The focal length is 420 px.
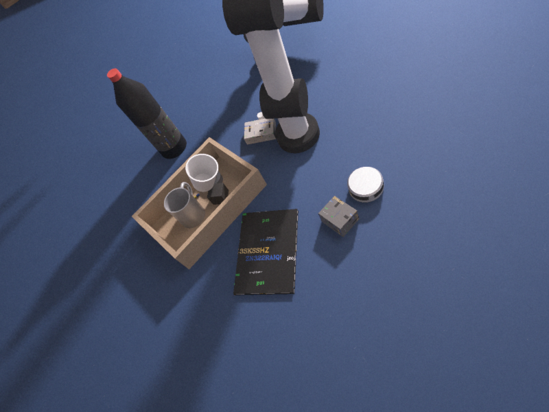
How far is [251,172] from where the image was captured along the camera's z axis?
1.068m

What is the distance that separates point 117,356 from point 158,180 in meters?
0.499

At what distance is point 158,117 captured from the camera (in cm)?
115.2

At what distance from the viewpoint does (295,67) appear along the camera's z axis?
4.303ft

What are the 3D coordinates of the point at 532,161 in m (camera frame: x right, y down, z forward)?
(0.581, -0.099, 0.945)

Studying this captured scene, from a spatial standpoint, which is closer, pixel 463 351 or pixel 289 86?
pixel 463 351

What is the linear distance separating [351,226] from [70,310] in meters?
0.770

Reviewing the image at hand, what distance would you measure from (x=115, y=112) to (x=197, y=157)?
56.4 cm

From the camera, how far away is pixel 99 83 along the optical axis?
157.7 centimetres

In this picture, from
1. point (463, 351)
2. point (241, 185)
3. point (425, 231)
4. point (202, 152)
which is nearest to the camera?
point (463, 351)

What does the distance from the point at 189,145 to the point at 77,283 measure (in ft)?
1.645

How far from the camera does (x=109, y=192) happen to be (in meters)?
1.286

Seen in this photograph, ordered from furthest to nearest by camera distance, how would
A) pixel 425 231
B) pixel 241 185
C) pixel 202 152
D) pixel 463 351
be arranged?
pixel 202 152, pixel 241 185, pixel 425 231, pixel 463 351

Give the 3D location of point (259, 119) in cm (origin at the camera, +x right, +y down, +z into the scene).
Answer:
(-4.3, -25.5, 123.7)

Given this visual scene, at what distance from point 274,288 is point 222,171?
15.48 inches

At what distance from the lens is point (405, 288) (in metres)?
0.893

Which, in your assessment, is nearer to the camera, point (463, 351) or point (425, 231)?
point (463, 351)

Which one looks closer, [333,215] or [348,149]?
[333,215]

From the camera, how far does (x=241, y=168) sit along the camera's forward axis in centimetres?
113.3

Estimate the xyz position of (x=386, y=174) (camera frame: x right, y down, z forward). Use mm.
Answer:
(277, -79, 1038)

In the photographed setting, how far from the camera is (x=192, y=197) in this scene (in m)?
1.080

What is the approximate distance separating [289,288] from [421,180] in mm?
403

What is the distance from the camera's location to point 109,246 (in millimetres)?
1185
